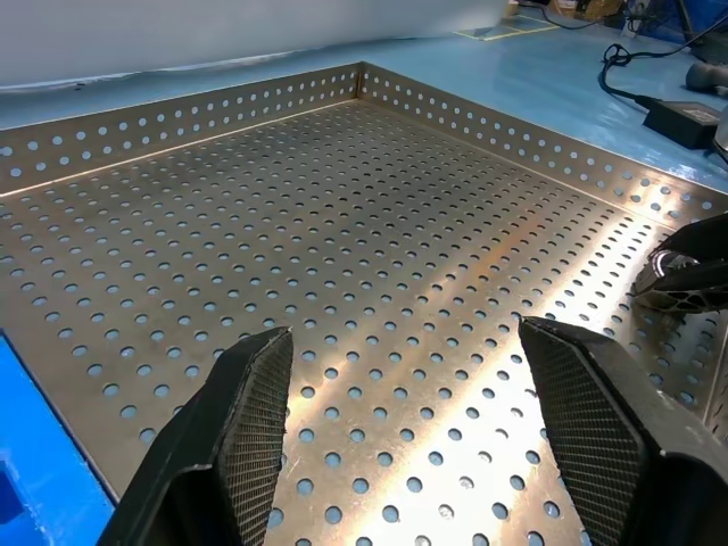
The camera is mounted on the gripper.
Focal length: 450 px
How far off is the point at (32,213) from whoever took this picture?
11.0 in.
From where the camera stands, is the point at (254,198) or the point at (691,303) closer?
The point at (691,303).
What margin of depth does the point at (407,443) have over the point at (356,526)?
1.1 in.
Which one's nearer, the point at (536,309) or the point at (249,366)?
The point at (249,366).
